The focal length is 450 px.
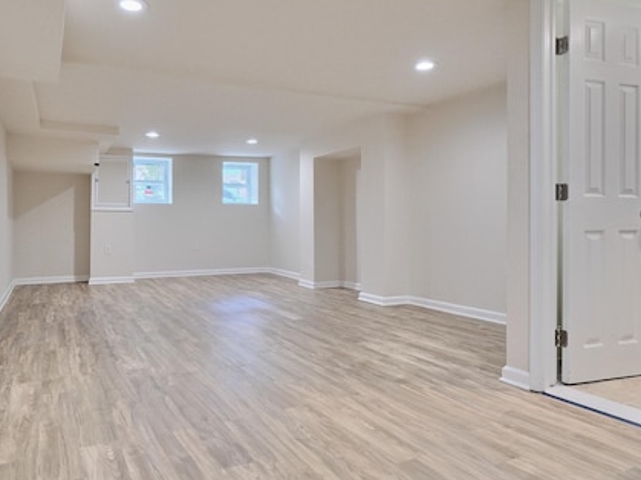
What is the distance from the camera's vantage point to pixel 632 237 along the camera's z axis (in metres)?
2.83

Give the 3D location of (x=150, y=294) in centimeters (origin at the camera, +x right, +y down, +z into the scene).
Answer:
(-236, 75, 599)

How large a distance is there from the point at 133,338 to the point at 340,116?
3.53 m

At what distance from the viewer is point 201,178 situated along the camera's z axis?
8.13m

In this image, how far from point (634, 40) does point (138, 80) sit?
11.7ft

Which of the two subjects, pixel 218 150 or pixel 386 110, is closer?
pixel 386 110

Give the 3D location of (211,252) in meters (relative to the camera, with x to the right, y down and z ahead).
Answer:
(-2.09, 0.24, 8.34)

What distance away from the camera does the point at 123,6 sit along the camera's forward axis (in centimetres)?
258

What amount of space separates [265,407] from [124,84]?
3170mm

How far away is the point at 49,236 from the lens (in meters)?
6.79

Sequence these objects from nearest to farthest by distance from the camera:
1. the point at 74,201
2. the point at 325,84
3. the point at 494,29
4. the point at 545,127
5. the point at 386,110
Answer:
the point at 545,127, the point at 494,29, the point at 325,84, the point at 386,110, the point at 74,201

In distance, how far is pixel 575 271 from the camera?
2.66 m

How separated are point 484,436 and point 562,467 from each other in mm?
304

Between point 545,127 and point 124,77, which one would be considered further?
point 124,77

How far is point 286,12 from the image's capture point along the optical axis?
2806mm

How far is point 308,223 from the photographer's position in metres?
6.98

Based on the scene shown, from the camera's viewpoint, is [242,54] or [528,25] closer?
[528,25]

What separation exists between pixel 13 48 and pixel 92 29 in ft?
1.78

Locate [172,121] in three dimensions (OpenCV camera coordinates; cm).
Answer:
(-187, -149, 540)

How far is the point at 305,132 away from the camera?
6352 millimetres

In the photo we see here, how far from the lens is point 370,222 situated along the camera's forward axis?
5.65 m

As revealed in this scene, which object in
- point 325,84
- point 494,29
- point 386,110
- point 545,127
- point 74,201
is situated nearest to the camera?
point 545,127

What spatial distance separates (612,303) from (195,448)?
239 cm
